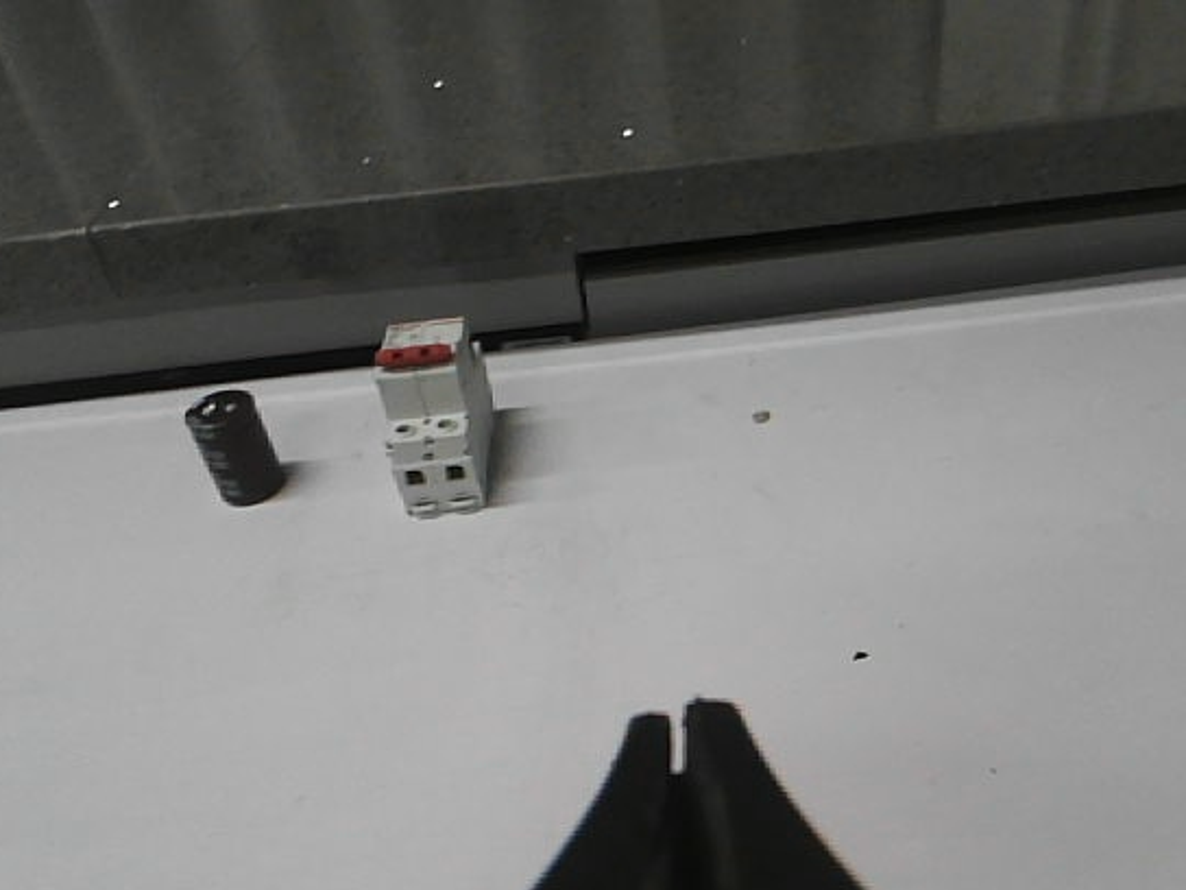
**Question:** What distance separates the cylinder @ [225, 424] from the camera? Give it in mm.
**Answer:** approximately 477 millimeters

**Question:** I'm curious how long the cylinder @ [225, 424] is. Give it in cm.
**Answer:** approximately 5.3 centimeters

